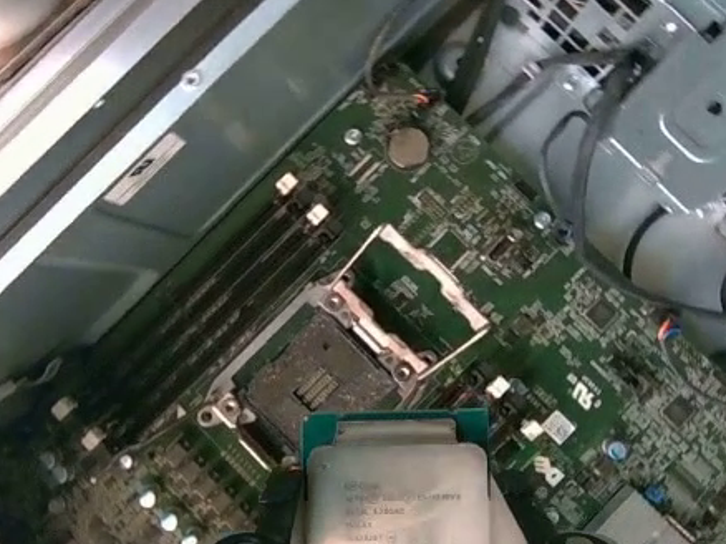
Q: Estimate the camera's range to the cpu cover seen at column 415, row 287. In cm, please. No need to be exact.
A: Around 32 cm.
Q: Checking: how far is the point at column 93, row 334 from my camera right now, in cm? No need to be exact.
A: 32 cm, roughly.
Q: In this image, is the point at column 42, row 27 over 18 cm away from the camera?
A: yes
